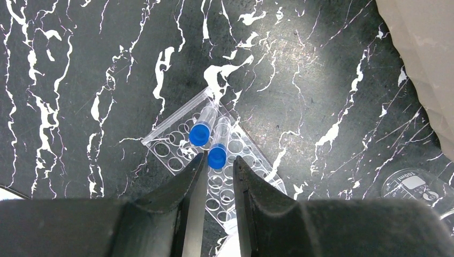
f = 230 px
Q: Is the blue-capped vial at column 201, row 130 rightward of where the gripper currently is?
A: No.
Q: Find the depth of the blue-capped vial at column 201, row 130. Reply in plain English.
A: The blue-capped vial at column 201, row 130 is at a depth of 150 millimetres.
